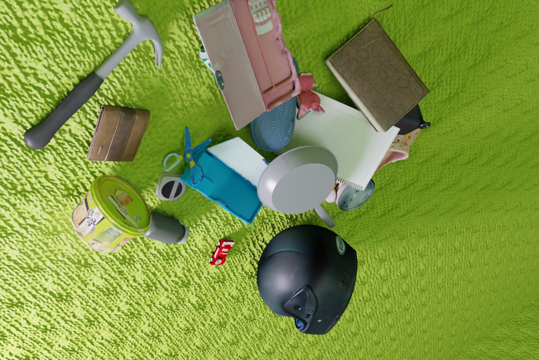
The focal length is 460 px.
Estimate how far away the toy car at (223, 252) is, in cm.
120.7
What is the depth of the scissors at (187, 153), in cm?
96.6
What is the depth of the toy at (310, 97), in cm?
102.0
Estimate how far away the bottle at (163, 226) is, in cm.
105.3
